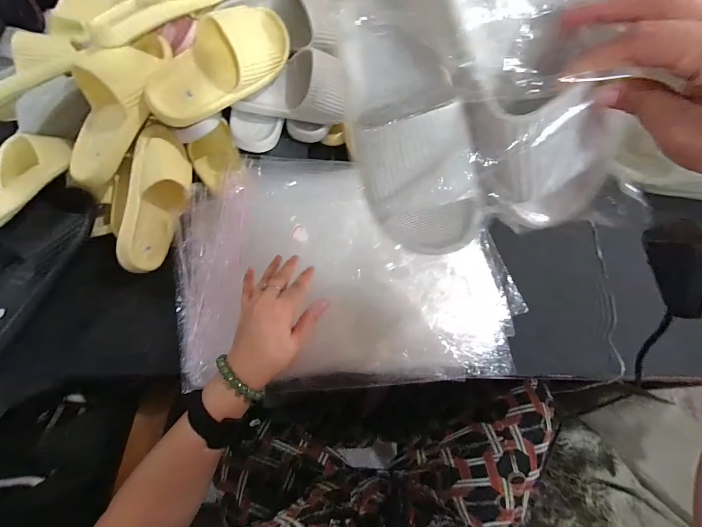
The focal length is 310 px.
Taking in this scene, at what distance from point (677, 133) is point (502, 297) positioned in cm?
31.3

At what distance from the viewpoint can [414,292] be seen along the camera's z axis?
45.6cm

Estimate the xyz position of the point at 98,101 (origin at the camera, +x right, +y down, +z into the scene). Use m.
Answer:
(-0.385, -0.247, 0.471)

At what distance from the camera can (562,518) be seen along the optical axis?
0.710m

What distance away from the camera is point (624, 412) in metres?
0.707

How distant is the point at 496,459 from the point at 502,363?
0.210 m

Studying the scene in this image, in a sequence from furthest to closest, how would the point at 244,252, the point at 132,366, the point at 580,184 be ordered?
the point at 132,366 > the point at 244,252 > the point at 580,184

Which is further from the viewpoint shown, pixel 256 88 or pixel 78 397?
pixel 78 397

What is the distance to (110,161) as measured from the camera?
0.487 meters

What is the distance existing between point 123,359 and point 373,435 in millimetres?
643

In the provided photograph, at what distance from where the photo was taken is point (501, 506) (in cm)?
48.9

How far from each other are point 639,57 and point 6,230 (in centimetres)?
70.0

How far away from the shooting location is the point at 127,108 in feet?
1.496

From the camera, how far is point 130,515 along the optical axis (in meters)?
0.299

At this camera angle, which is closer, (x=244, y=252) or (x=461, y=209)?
(x=461, y=209)

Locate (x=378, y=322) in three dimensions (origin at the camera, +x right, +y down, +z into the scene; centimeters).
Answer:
(3.9, 8.5, 44.6)

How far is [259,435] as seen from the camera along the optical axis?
55.4 centimetres

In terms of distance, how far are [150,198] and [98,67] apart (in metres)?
0.184

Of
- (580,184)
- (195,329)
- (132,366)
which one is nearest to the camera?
(580,184)

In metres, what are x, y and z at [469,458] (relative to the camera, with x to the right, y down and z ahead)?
(0.202, 0.334, 0.528)

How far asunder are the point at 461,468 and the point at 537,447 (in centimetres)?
13.8

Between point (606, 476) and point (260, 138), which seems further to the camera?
point (606, 476)

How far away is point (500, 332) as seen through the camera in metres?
0.441
